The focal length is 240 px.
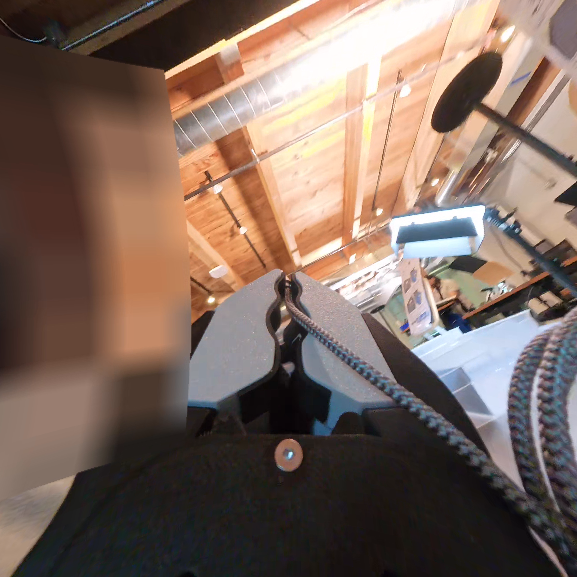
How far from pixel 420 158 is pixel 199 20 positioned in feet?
11.904

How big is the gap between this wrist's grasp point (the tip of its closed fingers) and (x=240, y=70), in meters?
2.393

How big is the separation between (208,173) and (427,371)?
3141 mm

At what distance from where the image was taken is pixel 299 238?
15.347ft

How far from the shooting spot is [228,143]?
2.635 m

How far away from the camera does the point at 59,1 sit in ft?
4.879

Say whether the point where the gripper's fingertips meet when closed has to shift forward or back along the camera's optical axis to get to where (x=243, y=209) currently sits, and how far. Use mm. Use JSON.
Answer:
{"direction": "forward", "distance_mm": 3337}

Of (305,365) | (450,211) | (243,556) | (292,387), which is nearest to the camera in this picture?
(243,556)

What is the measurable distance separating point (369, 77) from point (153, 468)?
310.3 cm

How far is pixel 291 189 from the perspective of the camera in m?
3.544

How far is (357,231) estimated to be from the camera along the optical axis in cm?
463.9

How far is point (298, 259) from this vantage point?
456.4cm

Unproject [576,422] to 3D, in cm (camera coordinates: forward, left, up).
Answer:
(24.8, -29.5, -13.7)

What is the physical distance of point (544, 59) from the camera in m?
3.283

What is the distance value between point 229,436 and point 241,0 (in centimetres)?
219.5

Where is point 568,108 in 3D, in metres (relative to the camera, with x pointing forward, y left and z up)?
(3.436, -3.973, 2.549)

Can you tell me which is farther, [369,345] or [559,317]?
[559,317]

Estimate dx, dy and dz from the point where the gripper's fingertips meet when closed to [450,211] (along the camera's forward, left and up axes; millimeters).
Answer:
(637, -523, 241)

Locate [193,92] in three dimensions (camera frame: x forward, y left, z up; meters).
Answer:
(2.141, 0.839, 1.737)

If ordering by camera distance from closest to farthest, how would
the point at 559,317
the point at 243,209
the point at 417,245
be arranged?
the point at 417,245, the point at 559,317, the point at 243,209

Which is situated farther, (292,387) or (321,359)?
(292,387)

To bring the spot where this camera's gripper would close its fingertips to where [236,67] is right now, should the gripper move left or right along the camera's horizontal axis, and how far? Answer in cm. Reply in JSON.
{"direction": "left", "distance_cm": 38.7}

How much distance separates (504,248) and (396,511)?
6468mm

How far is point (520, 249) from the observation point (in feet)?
15.147

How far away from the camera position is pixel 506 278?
95.43 inches

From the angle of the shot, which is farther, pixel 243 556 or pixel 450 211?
pixel 450 211

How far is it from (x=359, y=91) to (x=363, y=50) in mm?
880
